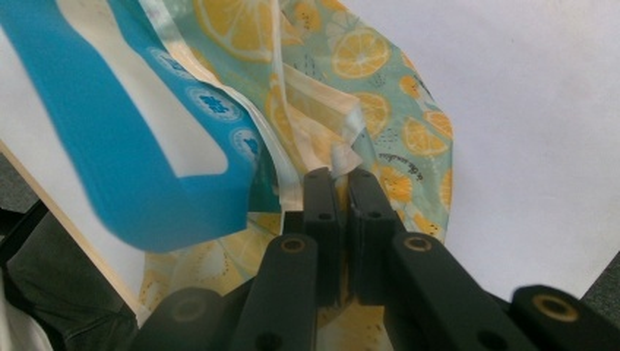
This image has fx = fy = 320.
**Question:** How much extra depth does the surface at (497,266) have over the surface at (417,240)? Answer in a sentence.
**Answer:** The gap is 0.188 m.

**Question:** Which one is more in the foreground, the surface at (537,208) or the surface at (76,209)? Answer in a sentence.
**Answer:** The surface at (537,208) is in front.

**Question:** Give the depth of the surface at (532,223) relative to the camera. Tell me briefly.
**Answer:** Around 0.261 m.

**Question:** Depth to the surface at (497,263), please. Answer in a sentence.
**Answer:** The camera is 0.261 m from the surface at (497,263).

